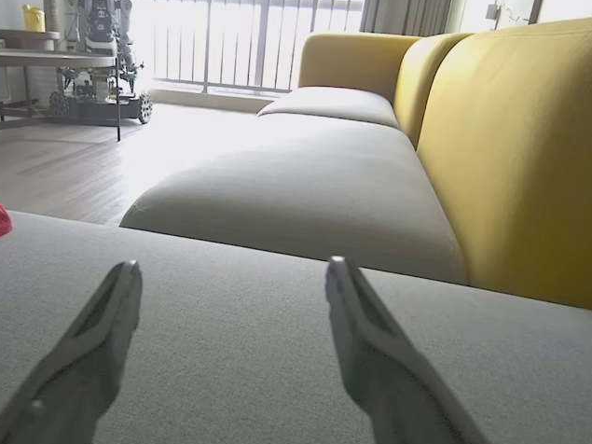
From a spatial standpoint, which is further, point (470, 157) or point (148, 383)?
point (470, 157)

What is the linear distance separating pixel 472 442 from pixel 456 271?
0.702 meters

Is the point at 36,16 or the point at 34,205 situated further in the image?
the point at 36,16

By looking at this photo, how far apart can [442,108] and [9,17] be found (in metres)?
3.256

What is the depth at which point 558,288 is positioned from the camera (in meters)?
0.653

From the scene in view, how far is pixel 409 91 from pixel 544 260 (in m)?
1.511

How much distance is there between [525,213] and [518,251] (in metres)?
0.053

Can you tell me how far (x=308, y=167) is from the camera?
0.984 metres

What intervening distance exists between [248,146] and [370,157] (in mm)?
290

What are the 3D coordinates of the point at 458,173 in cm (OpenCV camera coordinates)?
(31.7, -9.4, 97.3)

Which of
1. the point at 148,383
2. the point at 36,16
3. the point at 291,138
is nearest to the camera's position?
the point at 148,383

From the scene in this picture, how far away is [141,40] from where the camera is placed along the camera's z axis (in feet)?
13.620

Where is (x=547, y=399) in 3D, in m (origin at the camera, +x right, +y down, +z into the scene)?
(0.184, 0.131, 0.361)

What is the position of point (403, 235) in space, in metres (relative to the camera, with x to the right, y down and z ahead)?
(0.166, 0.022, 0.757)

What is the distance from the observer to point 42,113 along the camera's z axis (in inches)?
119.88

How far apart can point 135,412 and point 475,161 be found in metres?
0.755

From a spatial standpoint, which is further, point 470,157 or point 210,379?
point 470,157

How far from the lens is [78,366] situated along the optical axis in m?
0.074

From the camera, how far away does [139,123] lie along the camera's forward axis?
3.146 metres

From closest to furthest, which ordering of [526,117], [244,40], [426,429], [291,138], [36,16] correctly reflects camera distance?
[426,429] → [526,117] → [291,138] → [36,16] → [244,40]

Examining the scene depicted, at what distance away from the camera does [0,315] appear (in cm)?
35.4

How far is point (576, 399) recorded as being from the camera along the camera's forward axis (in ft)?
1.201

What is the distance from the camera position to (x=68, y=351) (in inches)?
3.00
